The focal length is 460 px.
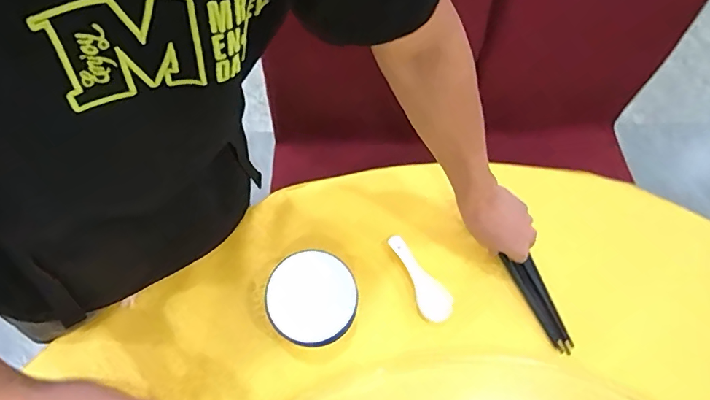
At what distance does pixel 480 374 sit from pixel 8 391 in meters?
0.536

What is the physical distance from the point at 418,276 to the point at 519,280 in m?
0.158

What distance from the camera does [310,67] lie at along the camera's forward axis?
3.288 ft

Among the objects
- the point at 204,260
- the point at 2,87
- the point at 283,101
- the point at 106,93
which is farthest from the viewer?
the point at 283,101

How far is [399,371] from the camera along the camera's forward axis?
63.9 cm

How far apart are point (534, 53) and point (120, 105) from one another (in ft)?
3.334

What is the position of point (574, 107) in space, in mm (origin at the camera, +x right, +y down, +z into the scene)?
(513, -215, 1078)

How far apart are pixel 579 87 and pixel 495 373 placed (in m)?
0.721

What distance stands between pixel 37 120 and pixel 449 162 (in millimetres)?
397

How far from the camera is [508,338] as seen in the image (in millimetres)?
659

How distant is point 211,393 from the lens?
24.23 inches

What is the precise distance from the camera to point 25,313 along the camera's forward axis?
21.12 inches

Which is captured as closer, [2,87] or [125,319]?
[2,87]

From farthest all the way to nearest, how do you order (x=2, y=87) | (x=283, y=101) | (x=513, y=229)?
(x=283, y=101)
(x=513, y=229)
(x=2, y=87)

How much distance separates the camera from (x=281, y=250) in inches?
27.26

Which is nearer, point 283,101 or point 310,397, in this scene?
point 310,397

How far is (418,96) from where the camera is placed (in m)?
0.438

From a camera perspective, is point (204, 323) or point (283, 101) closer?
point (204, 323)

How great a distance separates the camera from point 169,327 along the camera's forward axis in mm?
643

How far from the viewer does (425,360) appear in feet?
2.107

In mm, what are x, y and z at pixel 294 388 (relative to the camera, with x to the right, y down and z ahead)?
(-83, 255, 626)

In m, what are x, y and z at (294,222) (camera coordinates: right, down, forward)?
(-0.092, 0.034, 0.708)

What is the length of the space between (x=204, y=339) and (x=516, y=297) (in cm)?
45.2
